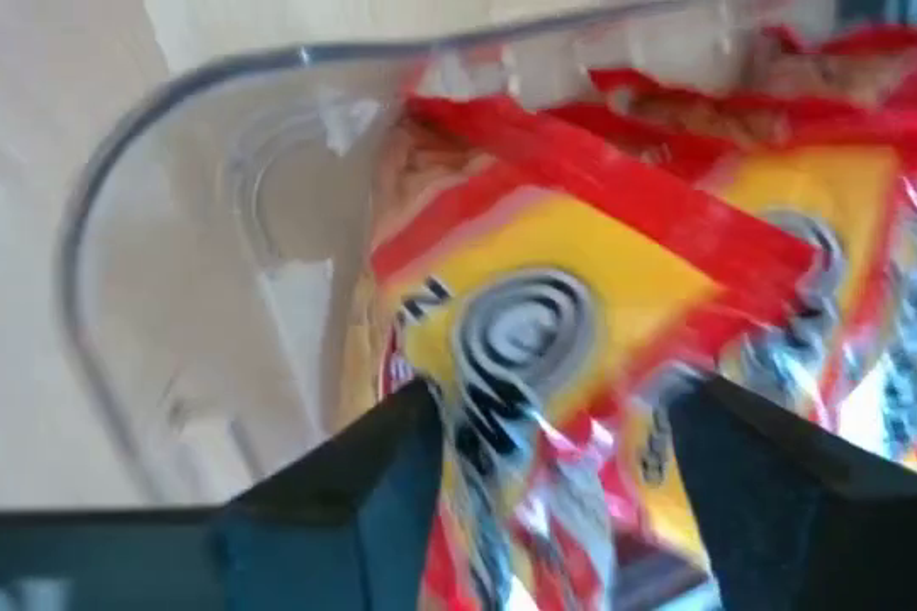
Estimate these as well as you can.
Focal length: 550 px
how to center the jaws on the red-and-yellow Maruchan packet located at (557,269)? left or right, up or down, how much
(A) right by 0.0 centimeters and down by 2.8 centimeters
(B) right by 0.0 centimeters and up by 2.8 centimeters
(B)
